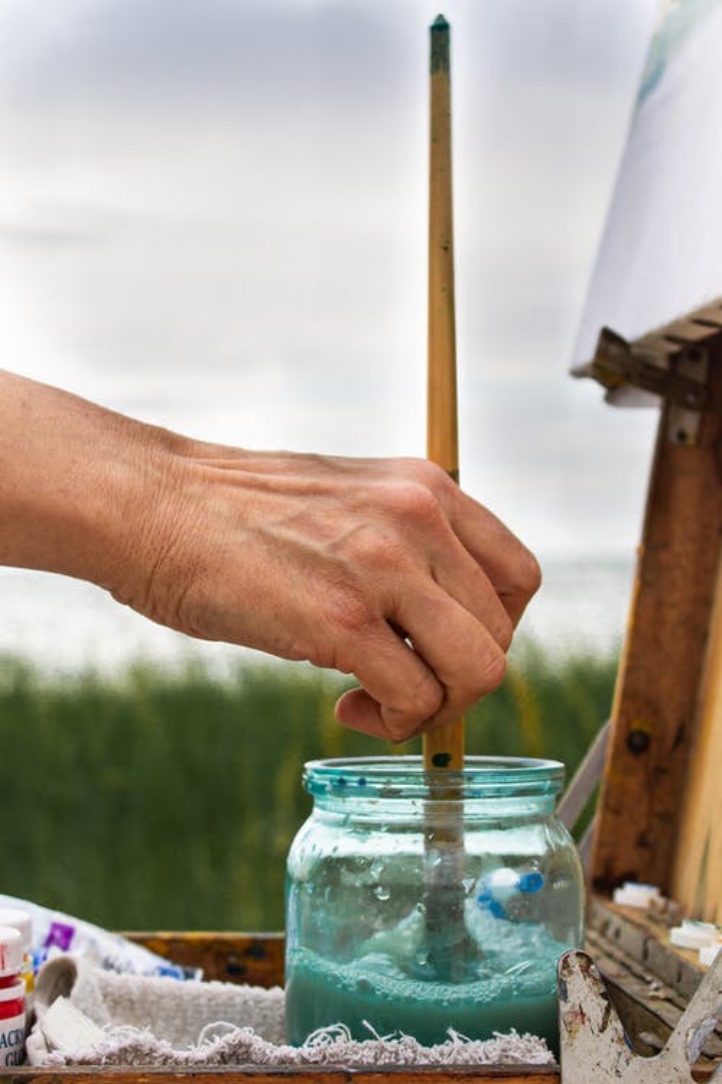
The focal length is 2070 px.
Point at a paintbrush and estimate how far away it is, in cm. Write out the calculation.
Pixel: (445, 457)
Endpoints: (438, 23), (445, 977)
Span in pixels = √((445 - 438)² + (977 - 23)²) = 954 px
Physical span ≈ 29.1 cm
Distance from the camera = focal length × physical span / span in pixels = 2070 × 29.1 / 954 = 63.1 cm
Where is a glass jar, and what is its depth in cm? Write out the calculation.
Pixel: (431, 901)
Endpoints: (286, 976), (563, 828)
Span in pixels = √((563 - 286)² + (976 - 828)²) = 314 px
Physical span ≈ 9.3 cm
Distance from the camera = focal length × physical span / span in pixels = 2070 × 9.3 / 314 = 61.3 cm
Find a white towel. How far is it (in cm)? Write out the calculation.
Pixel: (227, 1029)
Endpoints: (36, 1008), (552, 1064)
Span in pixels = √((552 - 36)² + (1064 - 1008)²) = 519 px
Physical span ≈ 16.8 cm
Distance from the camera = focal length × physical span / span in pixels = 2070 × 16.8 / 519 = 67.0 cm
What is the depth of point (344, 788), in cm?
63.0
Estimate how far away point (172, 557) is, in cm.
58.6
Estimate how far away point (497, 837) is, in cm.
62.2
